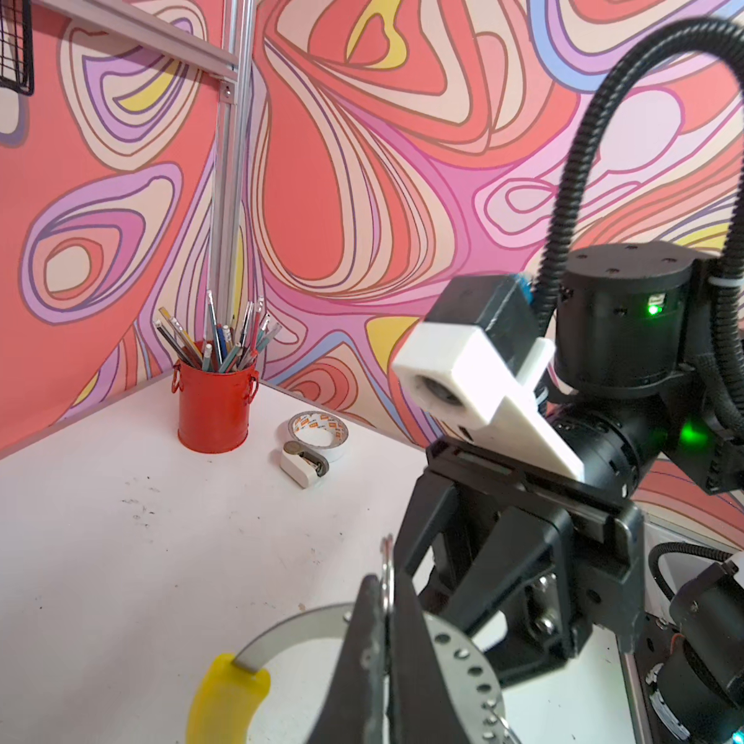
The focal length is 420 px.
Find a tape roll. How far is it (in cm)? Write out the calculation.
Location: (320, 429)
Edge pixels: (294, 416), (344, 446)
Span in the image = sqrt((344 - 294)^2 + (446 - 416)^2) = 58 px
Physical span: about 9.0 cm
Distance from the camera = focal length * physical span / span in the image = 420 * 9.0 / 58 = 65.2 cm
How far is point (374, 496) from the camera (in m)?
0.56
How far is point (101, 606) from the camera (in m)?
0.36
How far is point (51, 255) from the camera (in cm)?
50.0
